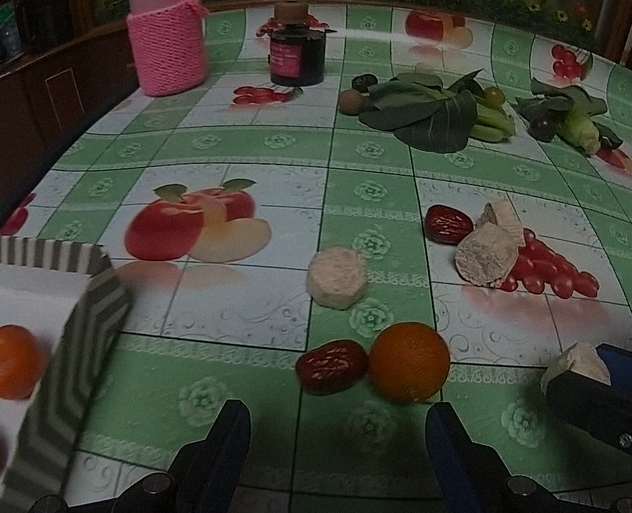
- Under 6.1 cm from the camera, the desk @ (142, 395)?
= no
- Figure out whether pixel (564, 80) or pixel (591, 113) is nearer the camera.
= pixel (591, 113)
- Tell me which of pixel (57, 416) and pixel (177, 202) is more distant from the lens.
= pixel (177, 202)
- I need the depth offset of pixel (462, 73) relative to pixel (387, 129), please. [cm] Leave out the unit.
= 13.7
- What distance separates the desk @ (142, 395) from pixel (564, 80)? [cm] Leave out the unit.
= 60.3
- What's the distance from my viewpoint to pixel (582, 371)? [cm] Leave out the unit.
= 11.5
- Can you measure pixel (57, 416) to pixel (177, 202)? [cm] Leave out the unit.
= 15.4
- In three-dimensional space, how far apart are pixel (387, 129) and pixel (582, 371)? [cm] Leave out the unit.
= 23.9
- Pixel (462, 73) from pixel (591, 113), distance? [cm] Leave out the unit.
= 17.2
